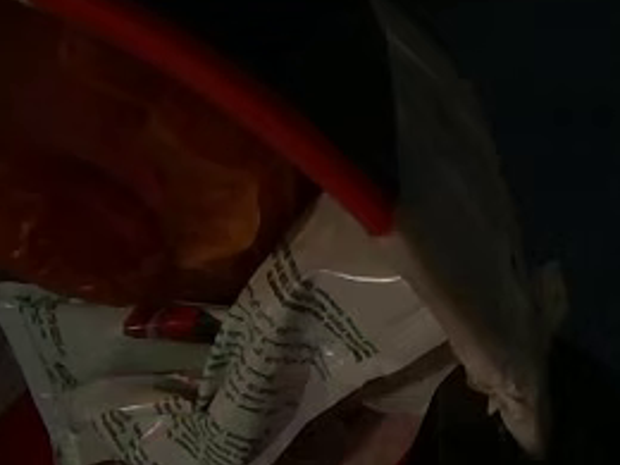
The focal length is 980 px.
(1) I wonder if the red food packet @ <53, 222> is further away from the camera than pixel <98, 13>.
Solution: Yes.
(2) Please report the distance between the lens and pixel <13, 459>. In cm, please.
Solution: Depth: 16.3 cm.
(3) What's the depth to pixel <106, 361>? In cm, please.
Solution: 14.9 cm from the camera.
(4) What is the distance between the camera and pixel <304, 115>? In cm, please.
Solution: I'd estimate 7.4 cm.
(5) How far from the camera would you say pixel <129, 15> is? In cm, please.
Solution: It's roughly 7.3 cm from the lens.
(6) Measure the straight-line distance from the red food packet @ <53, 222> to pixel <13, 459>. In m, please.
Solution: 0.045 m
